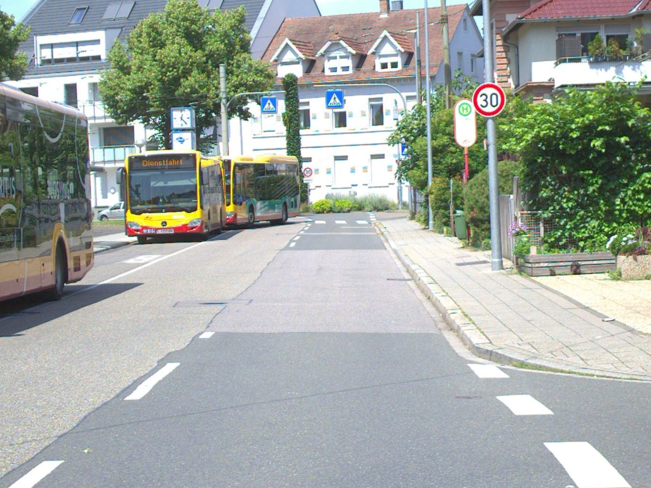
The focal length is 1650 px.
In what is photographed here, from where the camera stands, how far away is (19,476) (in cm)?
898

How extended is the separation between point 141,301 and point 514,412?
14.4 m

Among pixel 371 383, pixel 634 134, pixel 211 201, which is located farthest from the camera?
pixel 211 201

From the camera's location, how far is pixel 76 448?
10098 mm

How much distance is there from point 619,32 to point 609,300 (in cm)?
4007

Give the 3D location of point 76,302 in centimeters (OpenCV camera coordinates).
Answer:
(-382, 88, 2536)

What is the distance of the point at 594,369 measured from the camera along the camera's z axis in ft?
47.7

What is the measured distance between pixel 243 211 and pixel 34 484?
193 ft

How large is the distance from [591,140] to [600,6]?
108ft

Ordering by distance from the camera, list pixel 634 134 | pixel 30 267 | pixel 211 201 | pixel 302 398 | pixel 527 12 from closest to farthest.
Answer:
1. pixel 302 398
2. pixel 30 267
3. pixel 634 134
4. pixel 211 201
5. pixel 527 12

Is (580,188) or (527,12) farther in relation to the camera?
(527,12)

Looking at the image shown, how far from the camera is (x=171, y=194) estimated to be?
186ft

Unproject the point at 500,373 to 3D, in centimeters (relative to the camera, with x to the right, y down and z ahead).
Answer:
(154, 113, 1451)

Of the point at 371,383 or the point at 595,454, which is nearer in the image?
the point at 595,454

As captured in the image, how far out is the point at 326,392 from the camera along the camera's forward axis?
1301cm

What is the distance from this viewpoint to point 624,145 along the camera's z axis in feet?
91.8

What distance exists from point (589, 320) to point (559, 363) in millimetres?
4079

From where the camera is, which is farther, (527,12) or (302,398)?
(527,12)

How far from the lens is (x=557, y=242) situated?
92.7 ft

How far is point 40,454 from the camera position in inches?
390

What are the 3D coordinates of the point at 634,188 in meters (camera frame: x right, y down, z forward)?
(5.28, -0.93, 28.11)

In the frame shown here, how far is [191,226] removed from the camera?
54.1m

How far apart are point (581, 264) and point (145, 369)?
13515mm
